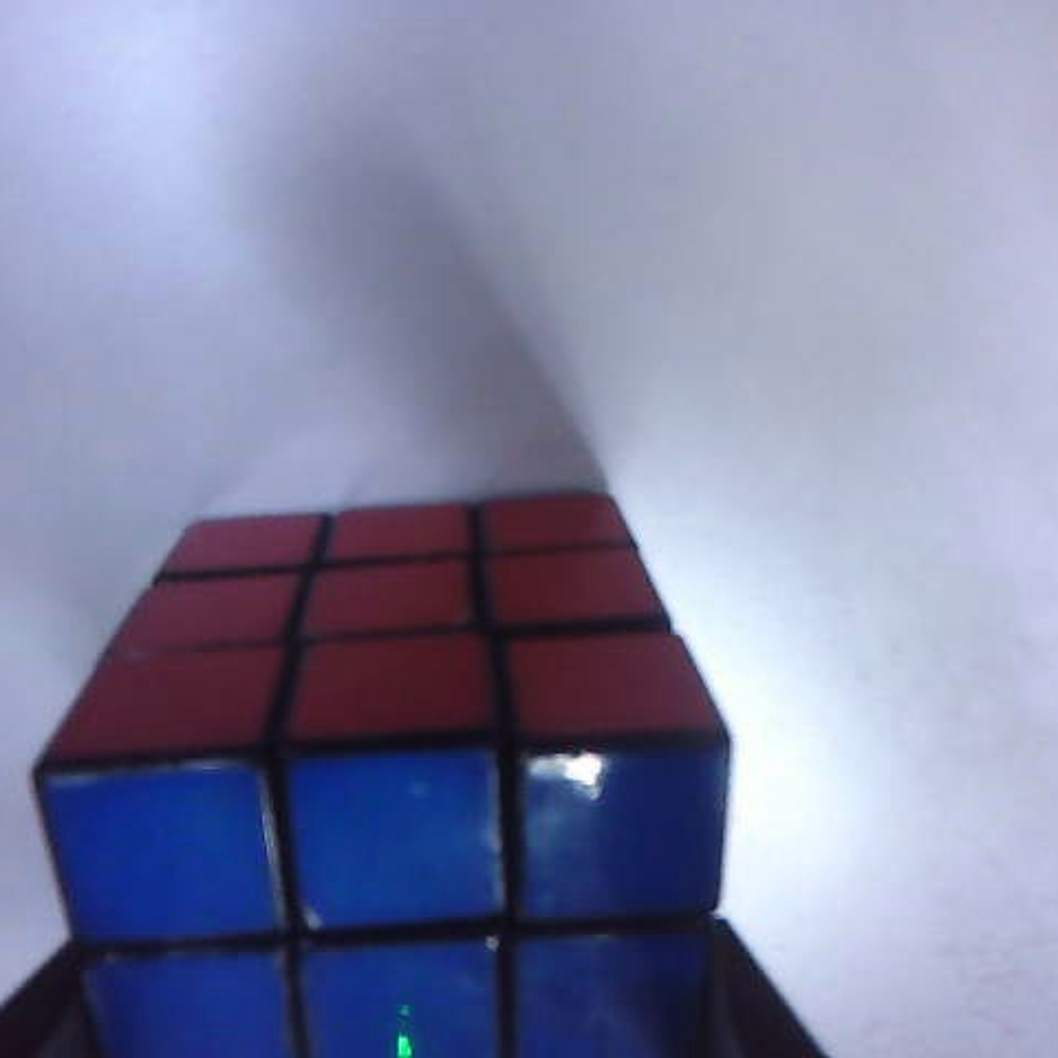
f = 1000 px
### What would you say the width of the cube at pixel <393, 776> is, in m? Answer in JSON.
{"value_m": 0.018}

